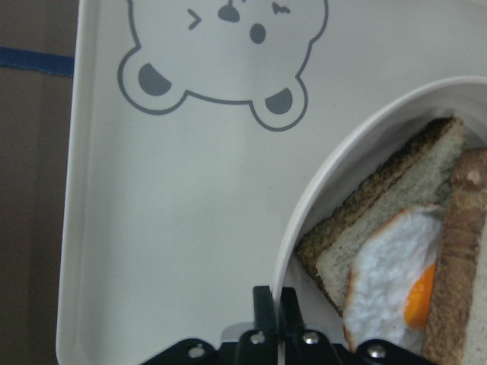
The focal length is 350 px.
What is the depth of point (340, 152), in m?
0.169
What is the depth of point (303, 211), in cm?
15.5
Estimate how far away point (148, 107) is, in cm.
18.2
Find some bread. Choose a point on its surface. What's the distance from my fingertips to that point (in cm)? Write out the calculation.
Where the fingertips would meet: at (272, 310), depth ≈ 16.0 cm
Bread: at (413, 176), depth ≈ 17.6 cm
Forward = object depth - fingertip depth = 17.6 - 16.0 = 1.6 cm
Right of the fingertips ≈ 7.1 cm
Down from the fingertips ≈ -6.1 cm
Distance = √(forward² + right² + down²) = √(1.6² + 7.1² + (-6.1)²) = 9.5 cm
